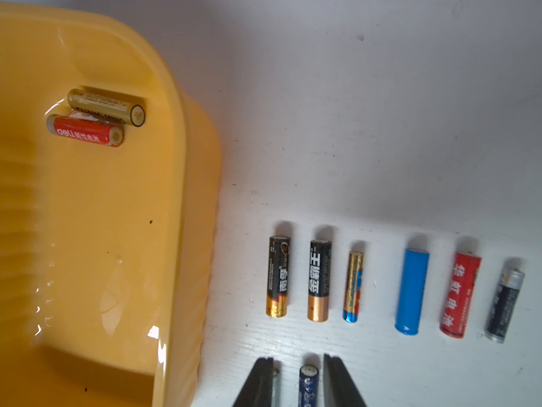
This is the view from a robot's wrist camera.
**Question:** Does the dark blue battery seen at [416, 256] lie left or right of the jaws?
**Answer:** Right.

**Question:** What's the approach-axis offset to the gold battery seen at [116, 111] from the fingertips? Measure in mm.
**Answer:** ~113 millimetres.

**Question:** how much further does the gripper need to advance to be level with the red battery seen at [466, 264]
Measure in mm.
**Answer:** ~61 millimetres.

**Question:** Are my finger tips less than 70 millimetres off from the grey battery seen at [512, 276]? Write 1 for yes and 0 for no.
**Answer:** 0

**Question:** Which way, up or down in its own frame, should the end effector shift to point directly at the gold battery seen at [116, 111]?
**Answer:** Up.

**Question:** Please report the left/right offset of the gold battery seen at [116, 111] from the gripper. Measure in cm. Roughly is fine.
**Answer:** 11 centimetres to the left.

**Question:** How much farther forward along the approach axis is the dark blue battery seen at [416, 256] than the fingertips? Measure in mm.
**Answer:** ~65 millimetres.

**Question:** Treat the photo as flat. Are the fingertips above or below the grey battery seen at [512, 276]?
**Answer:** Below.

